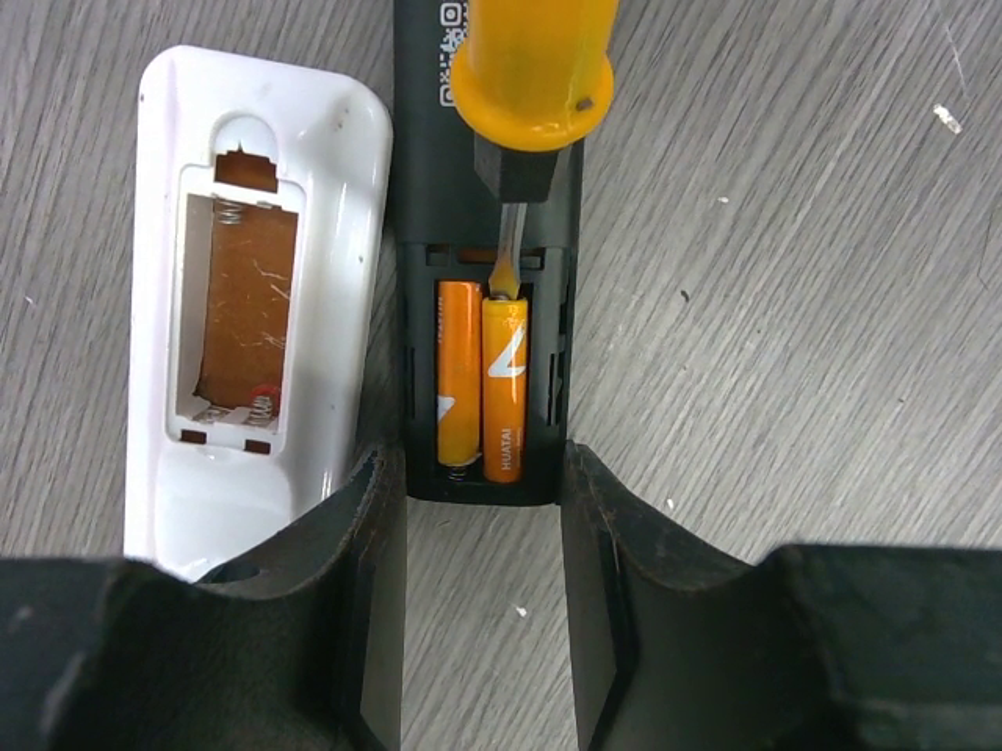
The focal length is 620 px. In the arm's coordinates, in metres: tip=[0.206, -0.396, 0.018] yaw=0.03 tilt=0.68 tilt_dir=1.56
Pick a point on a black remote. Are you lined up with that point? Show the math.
Black remote: at (410, 174)
Going straight down, the gripper lands at: (488, 454)
Error right in the image ≈ -0.015 m
Error up in the image ≈ 0.063 m
Image right, in the arm's axes = (cos(yaw), sin(yaw)) = (cos(0.03), sin(0.03)) = (1.000, 0.030)
Image up, in the arm's axes = (-sin(yaw), cos(yaw)) = (-0.030, 1.000)
Move = error right × image right + error up × image up = -0.015 × (1.000, 0.030) + 0.063 × (-0.030, 1.000) = (-0.017, 0.063) m
Goal = tip + move = (0.206, -0.396) + (-0.017, 0.063) = (0.189, -0.333) m
Distance to move = √((-0.017)² + 0.063²) = 0.065 m
Lined up (within 0.02 m)? 0.065 ≥ 0.02, so no
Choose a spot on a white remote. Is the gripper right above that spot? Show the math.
White remote: at (337, 188)
Going straight down, the gripper lands at: (488, 454)
Error right in the image ≈ -0.029 m
Error up in the image ≈ 0.060 m
Image right, in the arm's axes = (cos(yaw), sin(yaw)) = (cos(0.03), sin(0.03)) = (1.000, 0.030)
Image up, in the arm's axes = (-sin(yaw), cos(yaw)) = (-0.030, 1.000)
Move = error right × image right + error up × image up = -0.029 × (1.000, 0.030) + 0.060 × (-0.030, 1.000) = (-0.031, 0.059) m
Goal = tip + move = (0.206, -0.396) + (-0.031, 0.059) = (0.175, -0.337) m
Distance to move = √((-0.031)² + 0.059²) = 0.067 m
Lined up (within 0.02 m)? 0.067 ≥ 0.02, so no
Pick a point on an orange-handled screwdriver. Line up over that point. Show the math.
Orange-handled screwdriver: at (533, 64)
Going straight down, the gripper lands at: (488, 454)
Error right in the image ≈ 0.004 m
Error up in the image ≈ 0.067 m
Image right, in the arm's axes = (cos(yaw), sin(yaw)) = (cos(0.03), sin(0.03)) = (1.000, 0.030)
Image up, in the arm's axes = (-sin(yaw), cos(yaw)) = (-0.030, 1.000)
Move = error right × image right + error up × image up = 0.004 × (1.000, 0.030) + 0.067 × (-0.030, 1.000) = (0.002, 0.067) m
Goal = tip + move = (0.206, -0.396) + (0.002, 0.067) = (0.208, -0.329) m
Distance to move = √(0.002² + 0.067²) = 0.067 m
Already lined up (within 0.02 m)? 0.067 ≥ 0.02, so no
